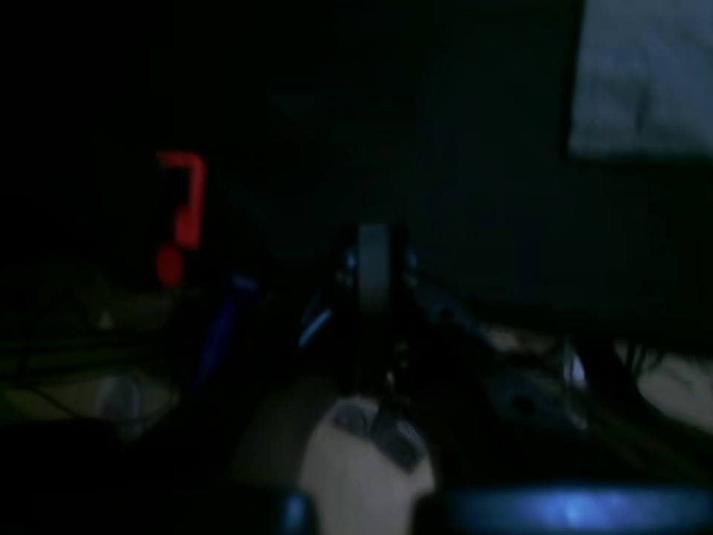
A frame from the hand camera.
(1) Please report the distance between the lens and the point at (708, 168).
Solution: 20.7 centimetres
(2) Work out how far the point at (513, 250) is from the point at (446, 34).
Solution: 13.9 centimetres
(3) How far away from the viewer does the point at (446, 34) sit?
Solution: 24.6 centimetres
(4) What distance separates the point at (561, 78) from the camera?
Solution: 22.9 centimetres
